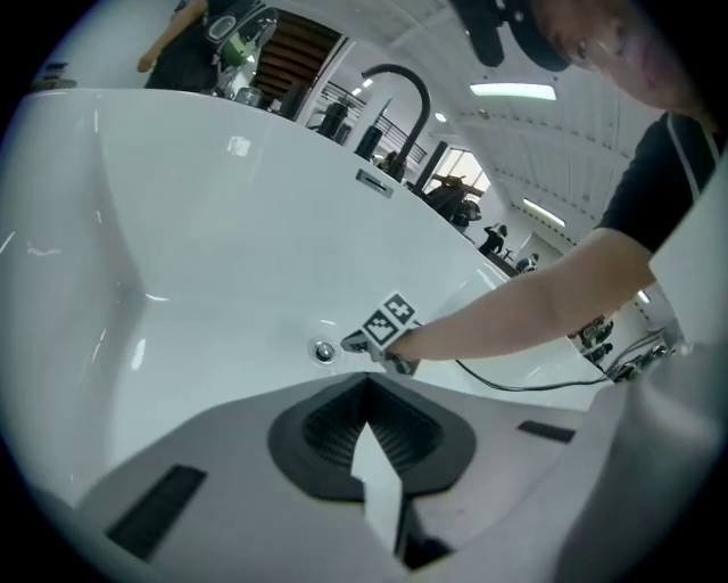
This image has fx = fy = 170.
[request] Less than 100 cm from the camera: is that where point (402,273) is? (yes/no)
[reply] Yes
[request] Less than 34 cm from the camera: is that where point (322,296) is? (yes/no)
[reply] No
[request] Less than 20 cm from the camera: is that where point (348,154) is? (yes/no)
[reply] No
[request] Less than 16 cm from the camera: is that where point (282,272) is? (yes/no)
[reply] No
[request] Less than 30 cm from the camera: is that where point (316,350) is? (yes/no)
[reply] No
[request] Less than 60 cm from the camera: is that where point (371,182) is? (yes/no)
[reply] Yes
[request] Estimate depth: point (402,156). Measure in cm.
[reply] About 39.7 cm
[request] In three-dimensional space, how far apart are point (402,156) and point (371,182) (cm)?
[reply] About 14.8 cm
